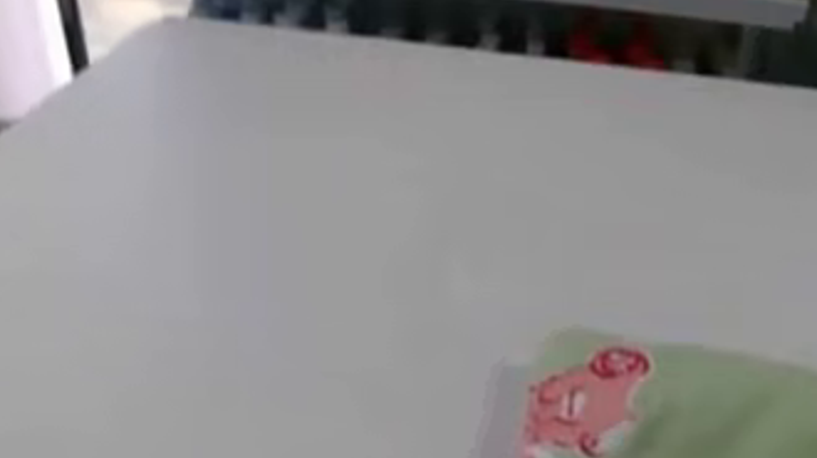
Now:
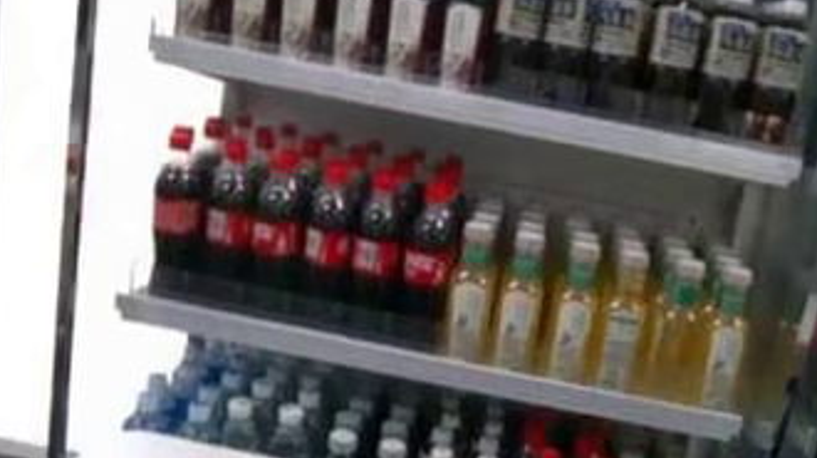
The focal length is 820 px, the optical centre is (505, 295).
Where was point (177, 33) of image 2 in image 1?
out of view
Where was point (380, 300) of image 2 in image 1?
out of view
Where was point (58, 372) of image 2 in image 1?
[66, 16]
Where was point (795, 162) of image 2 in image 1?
out of view
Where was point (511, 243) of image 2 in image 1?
out of view
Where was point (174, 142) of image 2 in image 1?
out of view
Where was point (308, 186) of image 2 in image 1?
out of view
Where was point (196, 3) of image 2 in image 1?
out of view
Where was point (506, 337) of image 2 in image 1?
out of view
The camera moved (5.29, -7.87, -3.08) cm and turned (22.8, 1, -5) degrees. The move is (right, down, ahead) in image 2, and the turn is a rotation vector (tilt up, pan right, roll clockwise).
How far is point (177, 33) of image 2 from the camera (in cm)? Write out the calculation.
Match in image 1: out of view, so can't triangulate
Depth by eye ≈ 110.6 cm
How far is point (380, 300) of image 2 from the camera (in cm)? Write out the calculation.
Match in image 1: out of view, so can't triangulate
Depth by eye ≈ 113.9 cm
